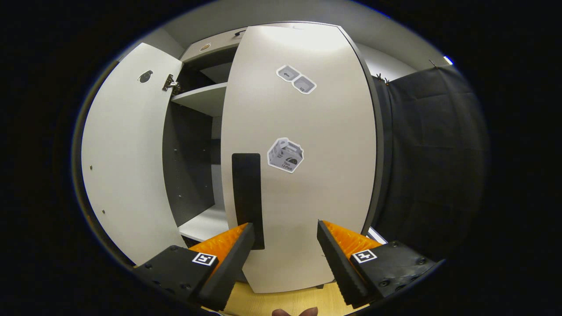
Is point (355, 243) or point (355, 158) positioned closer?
point (355, 243)

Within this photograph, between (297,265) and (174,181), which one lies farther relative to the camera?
(174,181)

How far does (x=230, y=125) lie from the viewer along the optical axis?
0.20m

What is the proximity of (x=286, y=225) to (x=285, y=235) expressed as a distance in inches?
1.03

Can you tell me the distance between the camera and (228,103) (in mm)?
198

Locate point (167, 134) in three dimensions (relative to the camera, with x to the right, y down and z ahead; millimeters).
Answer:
(-313, -83, 286)

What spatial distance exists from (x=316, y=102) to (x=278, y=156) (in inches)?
4.55

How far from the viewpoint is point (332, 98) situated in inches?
7.93

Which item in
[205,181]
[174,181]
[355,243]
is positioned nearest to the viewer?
[355,243]

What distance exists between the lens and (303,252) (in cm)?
22.3

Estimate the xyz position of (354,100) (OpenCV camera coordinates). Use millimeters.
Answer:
(129, -122, 203)

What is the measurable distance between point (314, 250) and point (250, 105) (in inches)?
12.75

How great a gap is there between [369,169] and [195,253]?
0.878ft

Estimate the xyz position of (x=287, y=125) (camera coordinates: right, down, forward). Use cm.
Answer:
(0.9, -6.0, 20.3)

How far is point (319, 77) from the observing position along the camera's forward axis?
19.8 centimetres

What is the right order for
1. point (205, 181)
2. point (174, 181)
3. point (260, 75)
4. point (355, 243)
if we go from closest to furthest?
point (355, 243), point (260, 75), point (174, 181), point (205, 181)

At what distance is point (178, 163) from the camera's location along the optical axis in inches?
13.44

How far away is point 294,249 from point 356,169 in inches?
8.08

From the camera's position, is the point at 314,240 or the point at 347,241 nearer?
the point at 347,241

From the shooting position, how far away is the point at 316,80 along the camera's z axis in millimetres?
198

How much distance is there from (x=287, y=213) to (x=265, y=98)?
209mm

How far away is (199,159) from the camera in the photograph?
46.2 cm

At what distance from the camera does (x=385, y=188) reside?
0.83m
